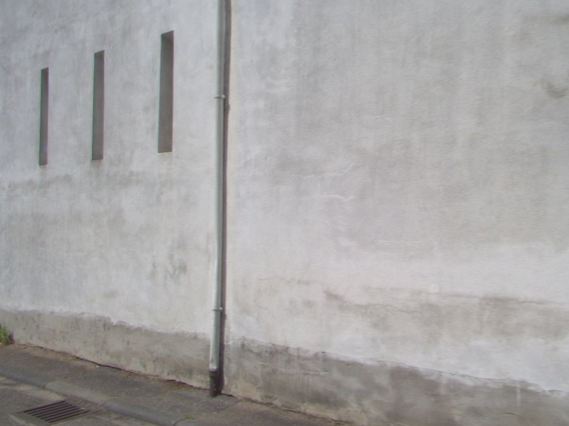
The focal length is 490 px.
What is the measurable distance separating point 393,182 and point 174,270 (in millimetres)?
2636

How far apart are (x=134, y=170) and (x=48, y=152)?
2.00m

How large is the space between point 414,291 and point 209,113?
2.73 metres

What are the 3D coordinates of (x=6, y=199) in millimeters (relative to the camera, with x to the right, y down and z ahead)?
(-3873, -175, 7631)

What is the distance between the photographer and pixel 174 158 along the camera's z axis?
17.6 feet

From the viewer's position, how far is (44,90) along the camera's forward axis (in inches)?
281

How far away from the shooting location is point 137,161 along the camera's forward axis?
5.78 m

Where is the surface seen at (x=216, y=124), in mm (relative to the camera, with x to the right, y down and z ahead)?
(-639, -824, 4933)

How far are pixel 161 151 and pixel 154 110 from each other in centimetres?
43

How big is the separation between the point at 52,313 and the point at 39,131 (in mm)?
2329

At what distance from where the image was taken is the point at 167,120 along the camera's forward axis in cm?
561

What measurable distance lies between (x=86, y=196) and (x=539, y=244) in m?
5.25

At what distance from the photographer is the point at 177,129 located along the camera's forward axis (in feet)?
17.5

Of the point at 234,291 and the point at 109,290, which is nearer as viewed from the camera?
the point at 234,291

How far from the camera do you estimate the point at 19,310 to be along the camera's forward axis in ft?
23.9

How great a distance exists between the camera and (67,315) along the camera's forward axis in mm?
6510

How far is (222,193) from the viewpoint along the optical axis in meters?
4.82

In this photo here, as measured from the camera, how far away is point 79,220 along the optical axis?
254 inches

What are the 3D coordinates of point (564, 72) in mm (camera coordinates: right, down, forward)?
(1800, -876, 2963)
